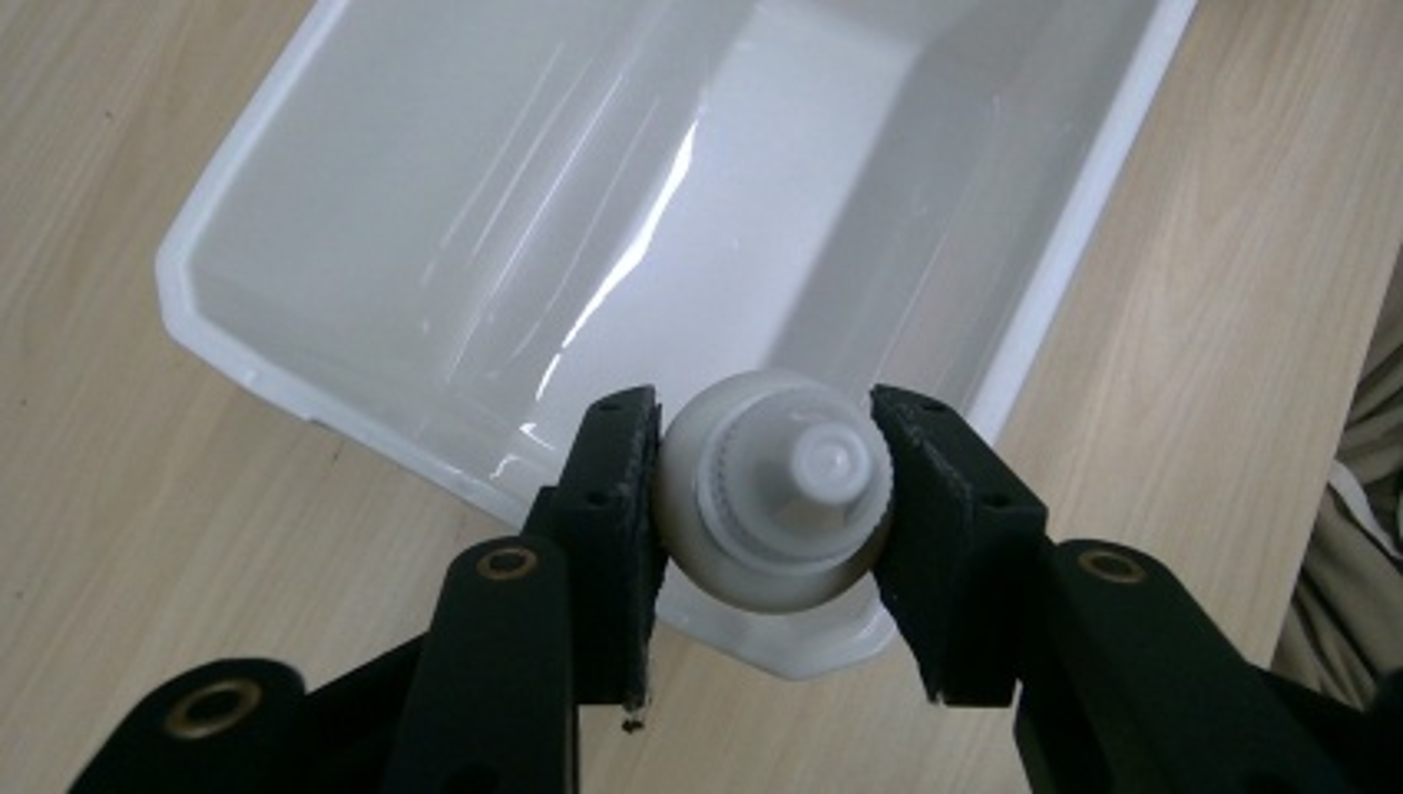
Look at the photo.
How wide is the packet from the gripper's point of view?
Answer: not visible
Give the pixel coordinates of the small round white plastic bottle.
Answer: (775, 494)
